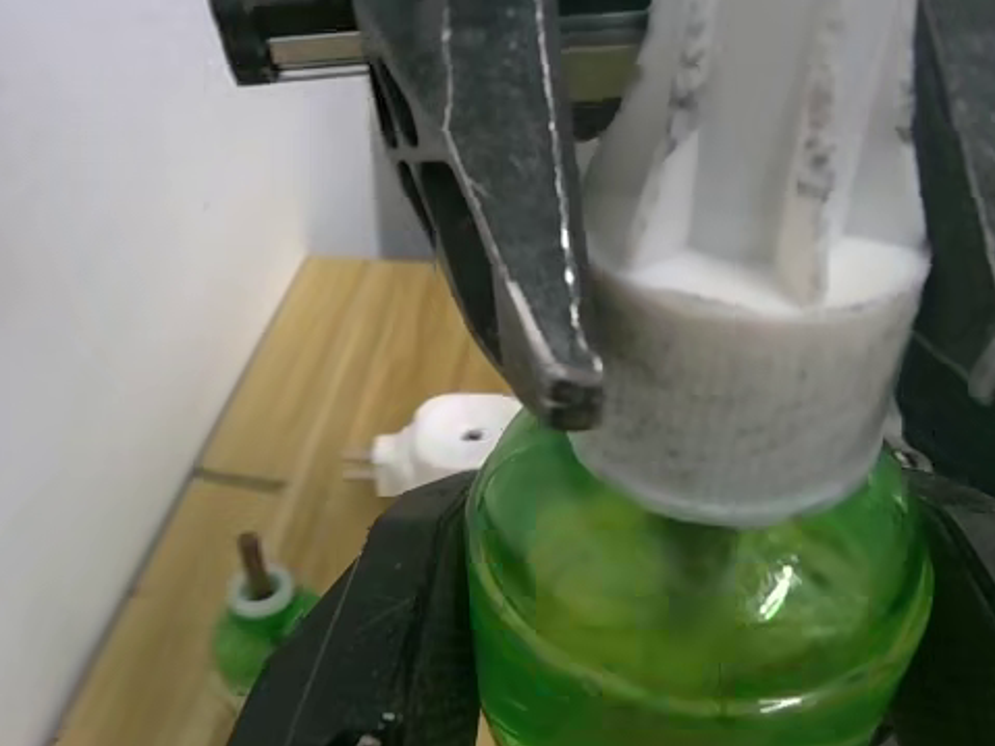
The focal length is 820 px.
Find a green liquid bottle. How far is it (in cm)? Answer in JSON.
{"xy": [688, 680], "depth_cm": 6.2}
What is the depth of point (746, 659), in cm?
6.2
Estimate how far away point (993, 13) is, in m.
0.064
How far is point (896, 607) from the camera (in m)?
0.065
